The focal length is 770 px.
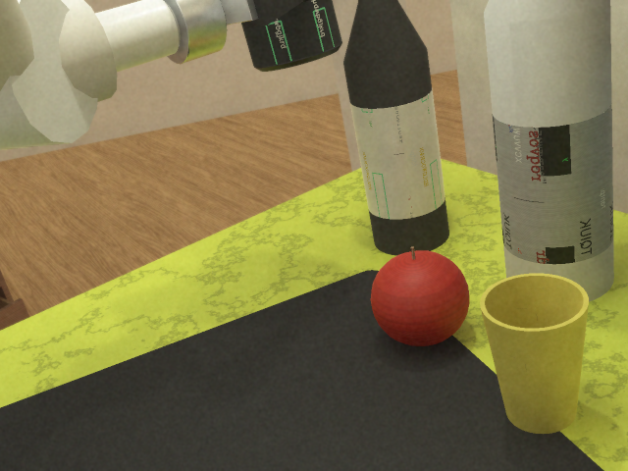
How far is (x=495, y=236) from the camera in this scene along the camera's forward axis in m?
0.742

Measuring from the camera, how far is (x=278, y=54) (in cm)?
58.7

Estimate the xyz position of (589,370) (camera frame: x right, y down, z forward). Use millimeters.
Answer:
(196, 96, 546)

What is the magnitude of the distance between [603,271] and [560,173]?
4.02 inches

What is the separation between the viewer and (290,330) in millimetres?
664

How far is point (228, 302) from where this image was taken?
0.726 meters

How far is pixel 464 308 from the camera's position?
0.584m

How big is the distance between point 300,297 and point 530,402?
272 mm

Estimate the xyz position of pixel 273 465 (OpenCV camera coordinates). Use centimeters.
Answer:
(-2.8, 15.6, 52.1)

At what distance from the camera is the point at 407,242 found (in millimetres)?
734

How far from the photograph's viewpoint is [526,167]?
1.889 feet

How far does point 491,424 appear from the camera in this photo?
20.33 inches

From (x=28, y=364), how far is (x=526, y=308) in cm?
44.3

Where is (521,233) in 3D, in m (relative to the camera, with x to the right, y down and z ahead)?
(0.165, -0.002, 0.608)

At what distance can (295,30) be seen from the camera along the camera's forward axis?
57.9cm

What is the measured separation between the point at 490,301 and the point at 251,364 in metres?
0.220

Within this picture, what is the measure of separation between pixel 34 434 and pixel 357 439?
0.259 m

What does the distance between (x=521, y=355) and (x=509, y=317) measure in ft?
0.169
